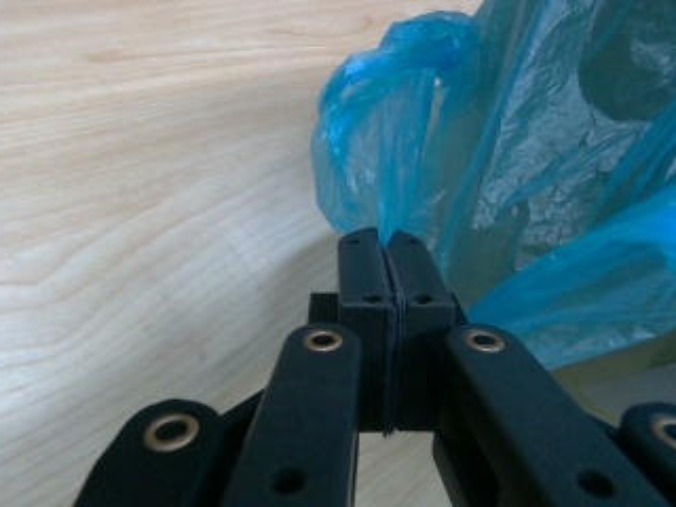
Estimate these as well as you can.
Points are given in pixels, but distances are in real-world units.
The vector from the point at (501, 140) to the point at (588, 277) has a length of 1.9 inches.
The point at (484, 343) appears at a camera distance of 3.0 inches.
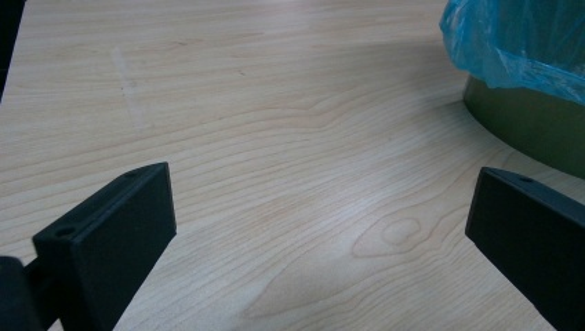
The vector from the point at (31, 112) to the point at (272, 102) has a length of 6.6 inches.
The point at (411, 71) appears at a camera distance of 11.8 inches.
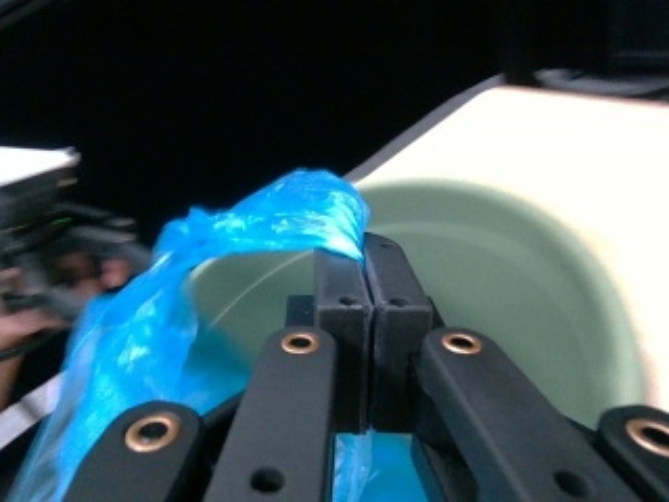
The vector from the point at (379, 329) to the point at (659, 373) has a length of 12.7 inches.
The point at (567, 65) appears at a camera distance of 59.0 inches.
